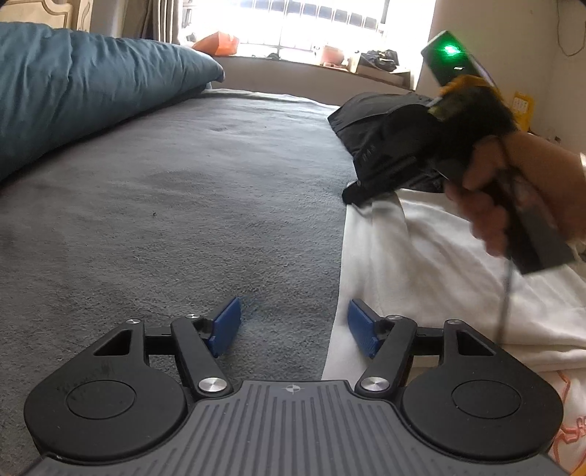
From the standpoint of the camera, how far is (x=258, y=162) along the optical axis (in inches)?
13.17

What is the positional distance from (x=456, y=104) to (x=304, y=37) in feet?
7.256

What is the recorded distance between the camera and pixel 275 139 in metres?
0.424

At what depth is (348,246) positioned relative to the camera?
21.5 cm

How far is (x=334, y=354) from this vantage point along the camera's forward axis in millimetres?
139

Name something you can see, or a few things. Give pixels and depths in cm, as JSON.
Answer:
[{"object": "grey fleece blanket", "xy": [176, 205], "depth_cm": 23.2}, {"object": "teal quilted duvet", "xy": [81, 95], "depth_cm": 27.7}, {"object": "rumpled black garment", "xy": [361, 117], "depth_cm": 42.9}, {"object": "white cotton garment", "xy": [432, 264], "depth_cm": 20.0}]

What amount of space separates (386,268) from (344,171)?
0.633ft

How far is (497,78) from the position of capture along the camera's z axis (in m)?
1.216

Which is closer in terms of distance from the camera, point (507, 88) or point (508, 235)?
point (508, 235)

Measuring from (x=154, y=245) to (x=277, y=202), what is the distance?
122mm

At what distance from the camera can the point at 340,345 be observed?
0.467ft

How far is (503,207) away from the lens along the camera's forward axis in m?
0.142

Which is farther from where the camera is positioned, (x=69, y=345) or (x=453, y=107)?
(x=453, y=107)

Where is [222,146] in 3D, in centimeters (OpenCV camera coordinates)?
(-10.3, -13.6, 36.8)

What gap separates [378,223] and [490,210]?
10.5 cm

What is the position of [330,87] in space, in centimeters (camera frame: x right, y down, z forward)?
(20.5, -87.9, 139.4)

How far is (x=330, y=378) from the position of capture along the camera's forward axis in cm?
12.4

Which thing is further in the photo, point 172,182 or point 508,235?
point 172,182
